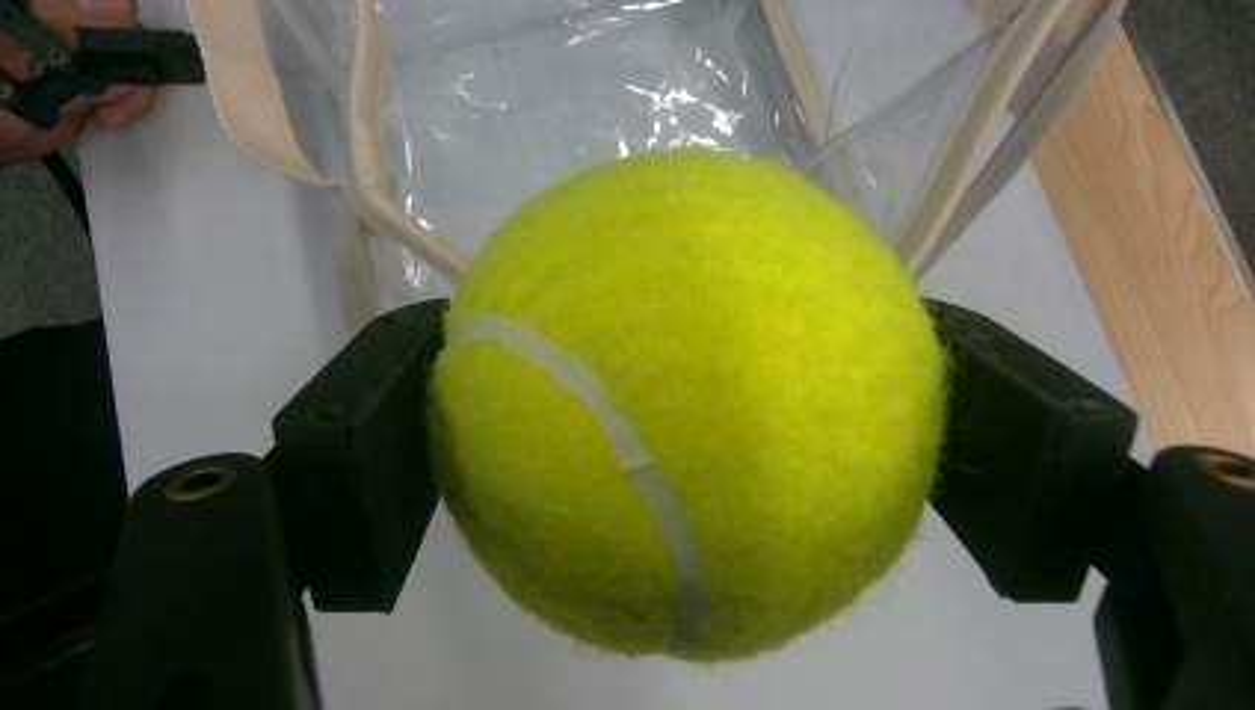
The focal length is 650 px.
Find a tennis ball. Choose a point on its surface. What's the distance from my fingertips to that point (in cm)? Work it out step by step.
Where the fingertips would meet: at (677, 392), depth: about 11.2 cm
Tennis ball: at (685, 418), depth: about 6.9 cm
Ahead = object depth - fingertip depth = 6.9 - 11.2 = -4.3 cm
Right of the fingertips: about -0.3 cm
Down from the fingertips: about 0.0 cm
Distance = sqrt(ahead^2 + right^2 + down^2) = sqrt((-4.3)^2 + (-0.3)^2 + 0.0^2) = 4.3 cm
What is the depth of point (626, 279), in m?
0.07
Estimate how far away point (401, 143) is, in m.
0.35
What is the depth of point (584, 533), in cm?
7.2
